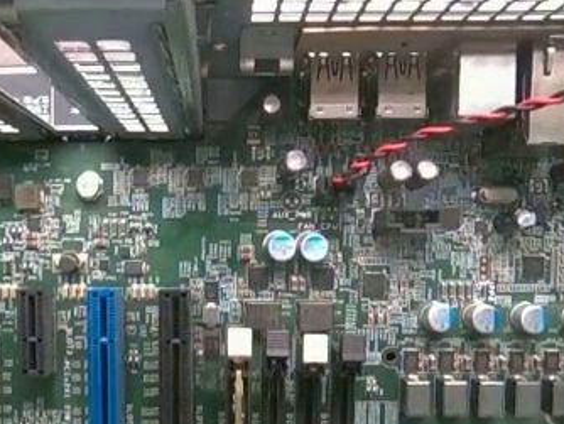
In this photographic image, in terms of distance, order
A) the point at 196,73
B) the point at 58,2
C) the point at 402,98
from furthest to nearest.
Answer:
the point at 402,98
the point at 196,73
the point at 58,2

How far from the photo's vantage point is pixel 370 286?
199 millimetres

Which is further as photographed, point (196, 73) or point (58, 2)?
point (196, 73)

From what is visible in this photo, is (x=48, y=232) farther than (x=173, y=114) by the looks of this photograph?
Yes

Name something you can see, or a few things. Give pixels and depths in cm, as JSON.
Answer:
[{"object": "board", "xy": [66, 213], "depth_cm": 19.3}]

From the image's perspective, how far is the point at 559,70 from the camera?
17.7 cm

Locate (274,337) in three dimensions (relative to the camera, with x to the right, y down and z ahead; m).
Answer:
(-0.002, 0.034, 0.178)

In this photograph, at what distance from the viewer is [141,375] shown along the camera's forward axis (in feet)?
0.631

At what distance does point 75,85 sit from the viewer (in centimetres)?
12.8

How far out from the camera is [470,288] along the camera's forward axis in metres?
0.202

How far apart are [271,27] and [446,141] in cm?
6.8

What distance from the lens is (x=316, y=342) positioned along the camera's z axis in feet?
0.585

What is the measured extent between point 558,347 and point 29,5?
0.578 ft

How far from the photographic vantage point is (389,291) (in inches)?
7.88

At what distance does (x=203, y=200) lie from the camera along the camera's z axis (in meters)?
0.197

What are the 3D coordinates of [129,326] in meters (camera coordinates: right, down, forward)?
(-0.045, 0.034, 0.193)

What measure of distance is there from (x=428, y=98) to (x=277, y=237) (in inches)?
2.17

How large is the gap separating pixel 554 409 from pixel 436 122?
8.9cm
